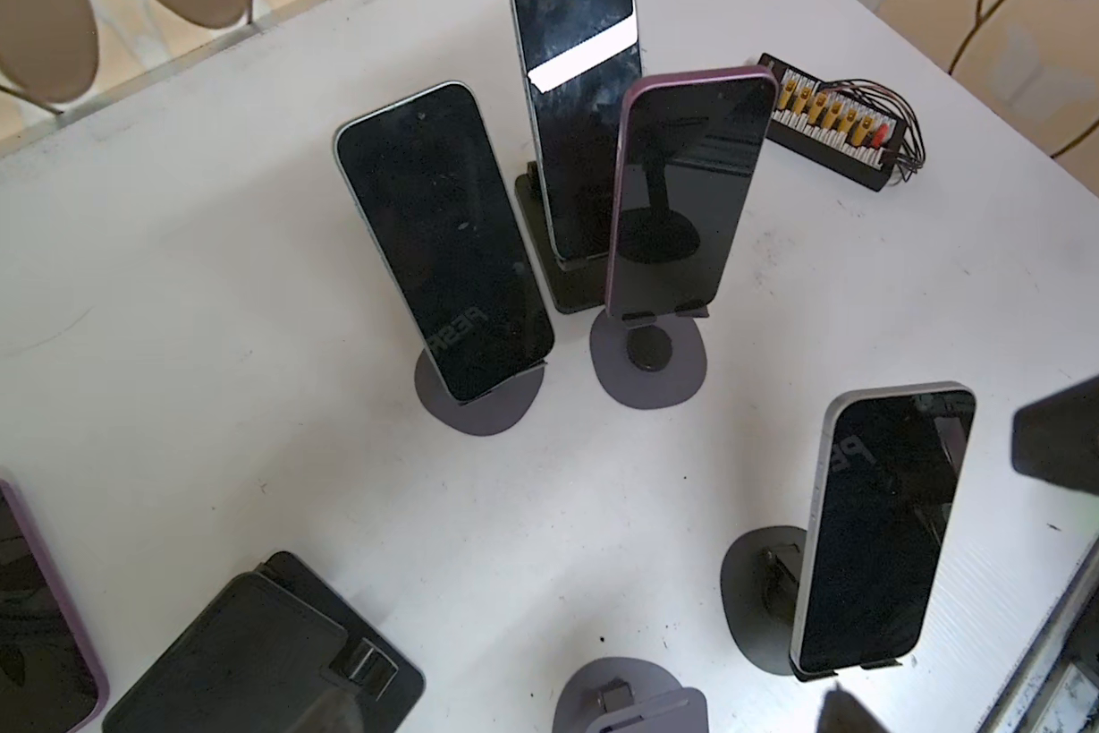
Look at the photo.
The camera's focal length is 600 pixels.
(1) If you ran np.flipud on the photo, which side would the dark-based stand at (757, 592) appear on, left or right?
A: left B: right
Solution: B
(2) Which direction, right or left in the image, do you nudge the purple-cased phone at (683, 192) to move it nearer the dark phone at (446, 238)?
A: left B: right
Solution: A
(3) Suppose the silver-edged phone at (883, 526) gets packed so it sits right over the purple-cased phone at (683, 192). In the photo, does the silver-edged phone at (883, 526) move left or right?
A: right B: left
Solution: B
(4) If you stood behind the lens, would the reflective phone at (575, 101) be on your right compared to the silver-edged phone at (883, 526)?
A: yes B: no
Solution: B
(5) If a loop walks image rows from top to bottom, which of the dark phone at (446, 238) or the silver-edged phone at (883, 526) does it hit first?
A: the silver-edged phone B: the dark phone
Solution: B
